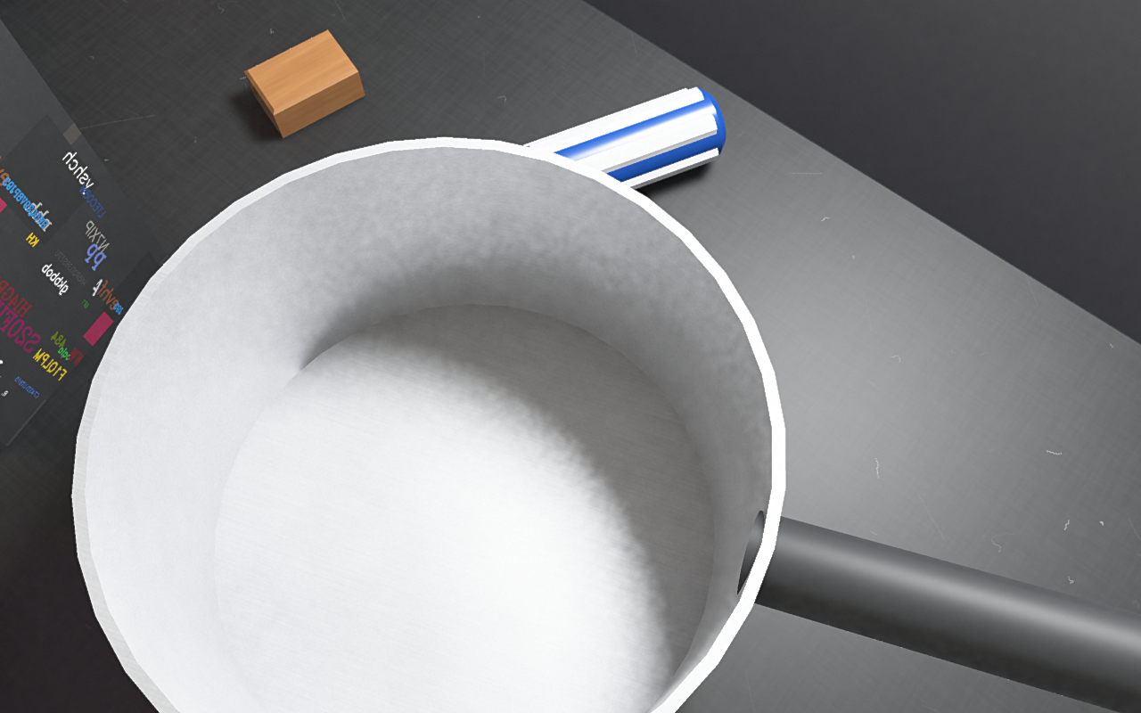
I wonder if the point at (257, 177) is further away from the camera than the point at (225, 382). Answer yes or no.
yes
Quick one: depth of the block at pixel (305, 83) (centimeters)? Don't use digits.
thirty-nine centimetres
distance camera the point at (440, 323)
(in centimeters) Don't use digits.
thirty-seven centimetres
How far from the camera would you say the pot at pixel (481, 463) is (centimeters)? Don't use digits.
thirty-five centimetres
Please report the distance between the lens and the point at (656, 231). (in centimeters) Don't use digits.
twenty-eight centimetres
